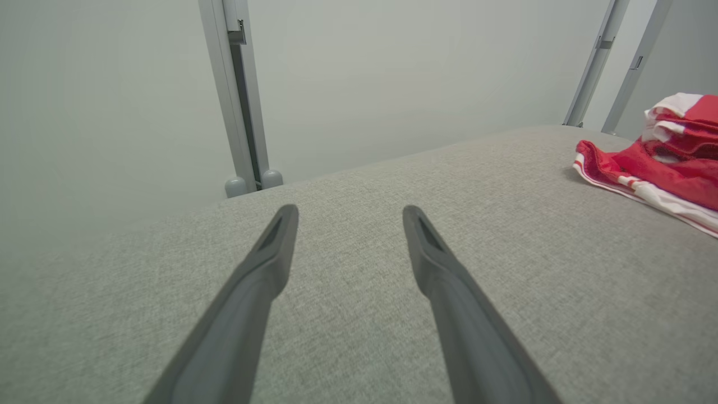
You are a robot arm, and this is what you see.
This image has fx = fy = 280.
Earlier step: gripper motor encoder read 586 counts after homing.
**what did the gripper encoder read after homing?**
It read 586 counts after homing.

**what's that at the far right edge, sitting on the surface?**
It's a bunched-up piece of red and white fabric.

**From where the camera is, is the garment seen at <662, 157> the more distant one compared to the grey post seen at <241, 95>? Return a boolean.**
false

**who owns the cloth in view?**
Can't tell who owns it from the photo.

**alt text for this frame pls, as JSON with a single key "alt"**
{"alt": "Wrist camera view of two grey gripper fingers over a grey textured surface, with red and white fabric at the right and pale panels behind"}

